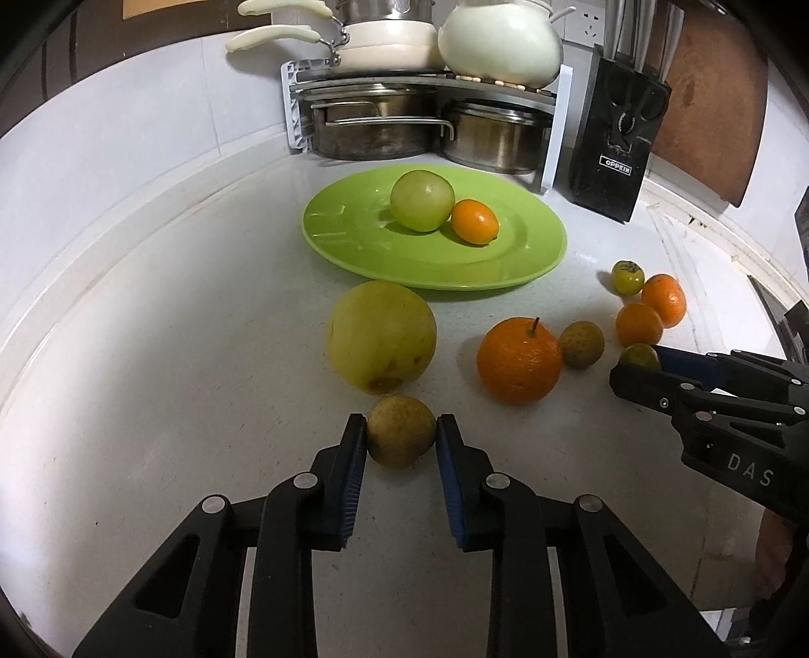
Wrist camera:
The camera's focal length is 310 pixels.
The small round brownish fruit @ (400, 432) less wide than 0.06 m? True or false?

True.

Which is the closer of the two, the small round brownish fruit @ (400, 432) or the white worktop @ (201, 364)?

The small round brownish fruit.

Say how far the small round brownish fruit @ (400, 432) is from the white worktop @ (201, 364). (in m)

~0.132 m.

